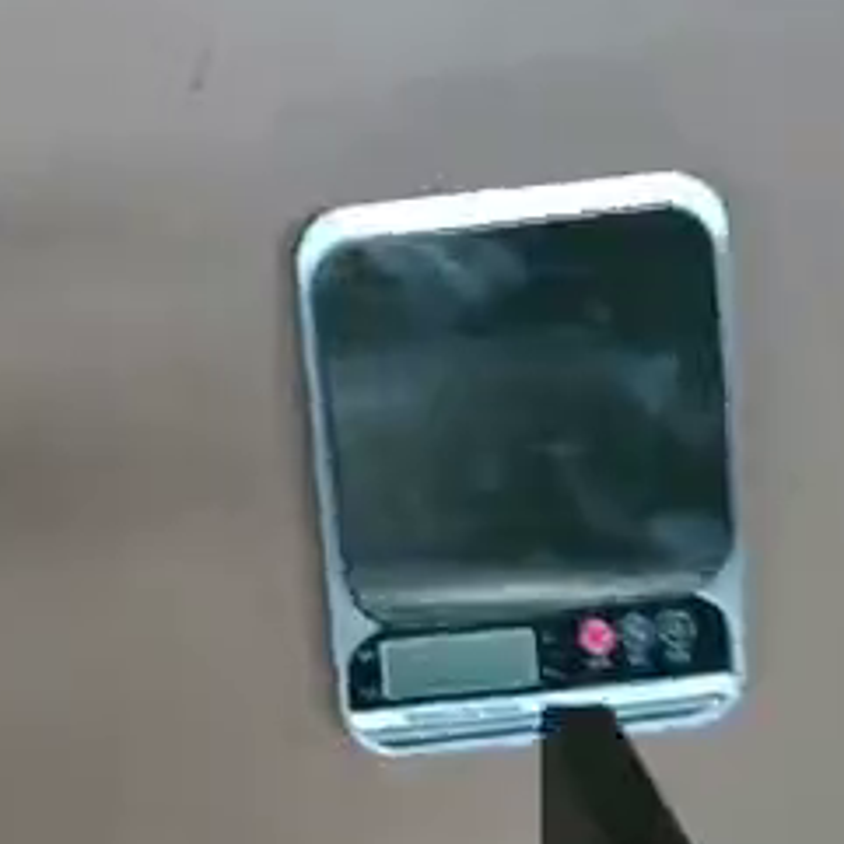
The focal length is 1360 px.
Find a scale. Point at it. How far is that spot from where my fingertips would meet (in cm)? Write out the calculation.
Where the fingertips would meet: pixel (154, 715), depth ~ 15.6 cm
Scale: pixel (516, 348), depth ~ 46.4 cm
Forward = object depth - fingertip depth = 46.4 - 15.6 = 30.8 cm
Right of the fingertips ~ 10.7 cm
Down from the fingertips ~ -1.8 cm
Distance = sqrt(forward**2 + right**2 + down**2) = sqrt(30.8**2 + 10.7**2 + (-1.8)**2) = 32.7 cm
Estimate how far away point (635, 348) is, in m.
0.464
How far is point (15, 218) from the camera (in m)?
0.474
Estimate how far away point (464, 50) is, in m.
0.467
